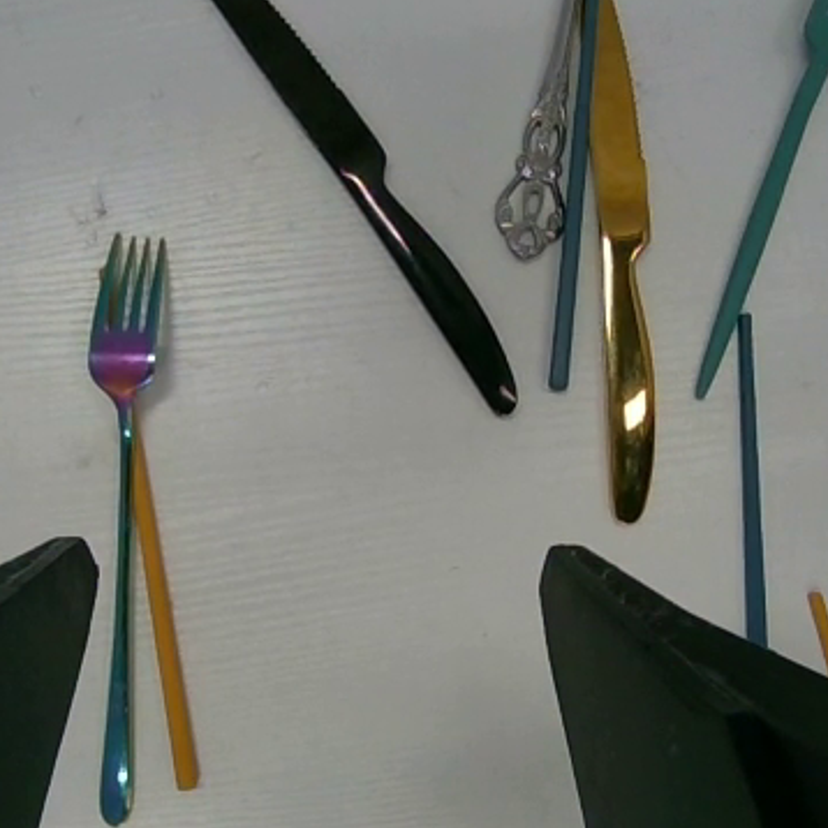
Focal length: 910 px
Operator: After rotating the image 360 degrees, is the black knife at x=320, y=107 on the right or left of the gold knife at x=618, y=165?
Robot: left
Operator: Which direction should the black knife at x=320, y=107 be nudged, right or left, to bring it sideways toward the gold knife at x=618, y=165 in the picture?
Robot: right
